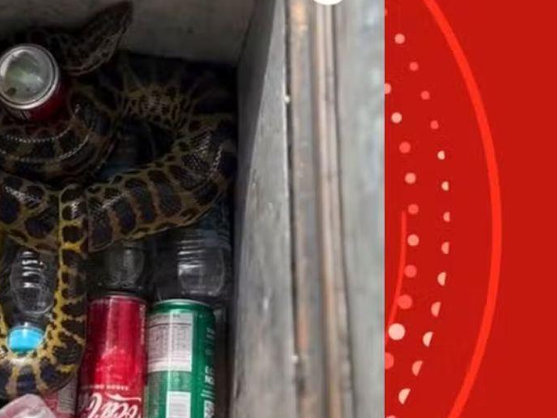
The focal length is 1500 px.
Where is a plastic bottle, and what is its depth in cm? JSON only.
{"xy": [124, 253], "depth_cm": 130.8}
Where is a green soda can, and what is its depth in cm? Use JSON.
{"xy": [179, 374], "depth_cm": 123.8}
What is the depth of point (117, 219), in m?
1.277
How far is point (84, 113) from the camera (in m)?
1.301
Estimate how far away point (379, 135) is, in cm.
98.7
